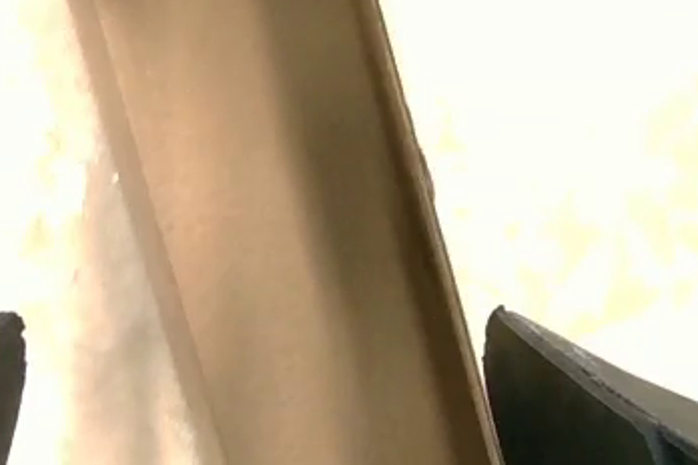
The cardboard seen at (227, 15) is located 6 cm from the end effector's fingertips.
